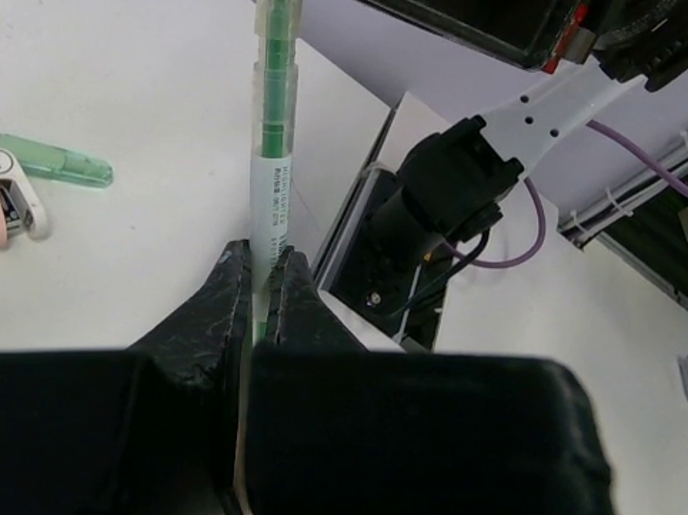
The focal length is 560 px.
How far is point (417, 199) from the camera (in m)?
0.473
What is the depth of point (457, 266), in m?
0.484
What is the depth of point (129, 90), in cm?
50.6
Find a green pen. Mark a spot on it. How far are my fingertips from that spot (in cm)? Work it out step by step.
Where the fingertips would meet: at (268, 261), depth ≈ 14.9 cm
Green pen: at (44, 161), depth ≈ 40.0 cm
Forward = object depth − fingertip depth = 40.0 − 14.9 = 25.1 cm
Right of the fingertips ≈ -17.0 cm
Down from the fingertips ≈ -4.3 cm
Total distance = √(forward² + right² + down²) = √(25.1² + (-17.0)² + (-4.3)²) = 30.6 cm
